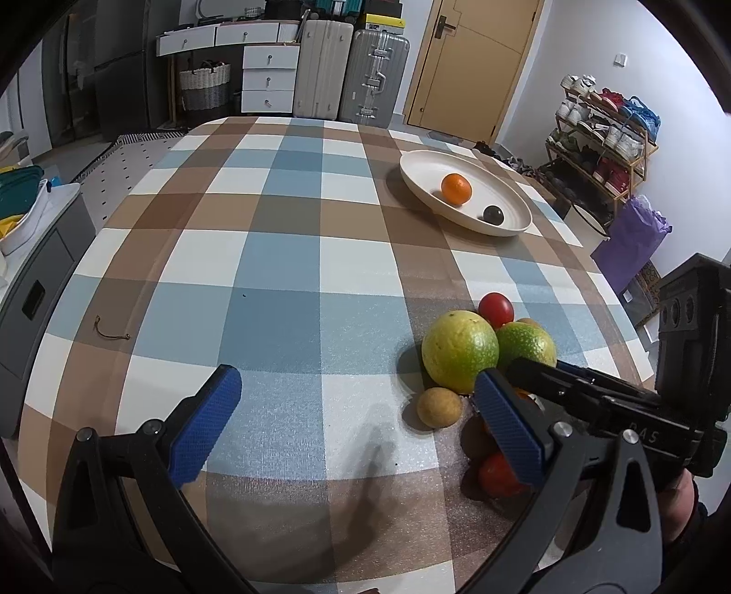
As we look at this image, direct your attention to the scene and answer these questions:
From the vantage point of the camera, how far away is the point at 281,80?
1.331m

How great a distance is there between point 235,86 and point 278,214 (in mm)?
1847

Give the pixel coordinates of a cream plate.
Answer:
[424, 182]

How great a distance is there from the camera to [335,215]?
27.4cm

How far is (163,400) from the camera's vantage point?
5.11 inches

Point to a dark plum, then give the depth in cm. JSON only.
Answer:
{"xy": [493, 214], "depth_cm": 30.7}

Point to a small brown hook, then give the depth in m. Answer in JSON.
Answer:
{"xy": [127, 336], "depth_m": 0.147}

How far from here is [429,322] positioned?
0.209 meters

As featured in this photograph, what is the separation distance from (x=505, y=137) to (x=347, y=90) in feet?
5.340

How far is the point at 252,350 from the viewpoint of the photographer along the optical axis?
0.548 feet

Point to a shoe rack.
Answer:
[604,128]

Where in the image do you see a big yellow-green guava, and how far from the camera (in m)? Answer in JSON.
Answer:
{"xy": [458, 352], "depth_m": 0.147}

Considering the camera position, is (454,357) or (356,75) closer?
(454,357)

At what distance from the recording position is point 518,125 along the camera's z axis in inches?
75.34

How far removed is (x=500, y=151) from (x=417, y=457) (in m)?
2.673

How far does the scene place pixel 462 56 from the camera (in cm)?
158.1

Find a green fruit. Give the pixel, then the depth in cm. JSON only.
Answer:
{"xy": [525, 342], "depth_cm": 15.6}

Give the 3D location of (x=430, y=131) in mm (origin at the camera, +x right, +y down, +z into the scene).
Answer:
(612, -1317, 2078)

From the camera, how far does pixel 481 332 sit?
0.496 ft

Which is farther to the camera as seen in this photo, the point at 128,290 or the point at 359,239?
the point at 359,239

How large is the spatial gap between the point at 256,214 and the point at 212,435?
0.723 feet

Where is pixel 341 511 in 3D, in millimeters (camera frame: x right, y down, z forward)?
(-9, 118, 114)

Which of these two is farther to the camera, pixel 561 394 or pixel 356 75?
pixel 356 75
